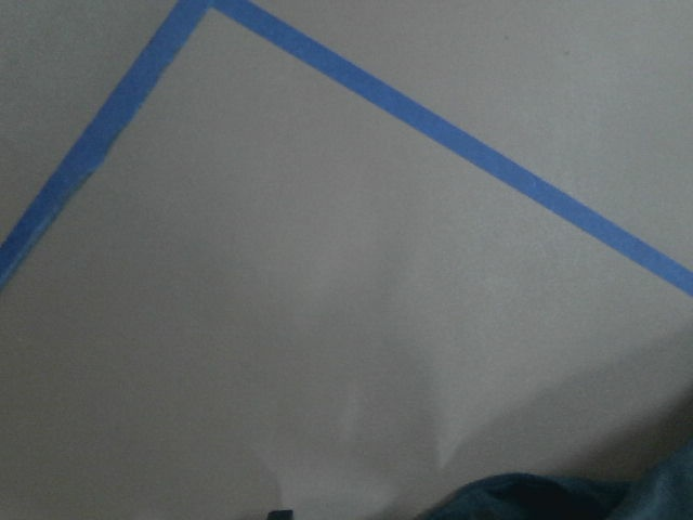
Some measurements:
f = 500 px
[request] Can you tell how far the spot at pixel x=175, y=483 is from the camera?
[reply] approximately 15.4cm
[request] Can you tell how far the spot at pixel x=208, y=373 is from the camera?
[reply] approximately 16.2cm
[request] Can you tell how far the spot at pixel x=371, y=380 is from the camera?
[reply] approximately 17.4cm
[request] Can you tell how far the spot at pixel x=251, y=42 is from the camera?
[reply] approximately 18.4cm
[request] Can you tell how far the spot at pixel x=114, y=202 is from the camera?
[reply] approximately 16.3cm
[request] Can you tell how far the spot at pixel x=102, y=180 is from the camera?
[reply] approximately 16.4cm
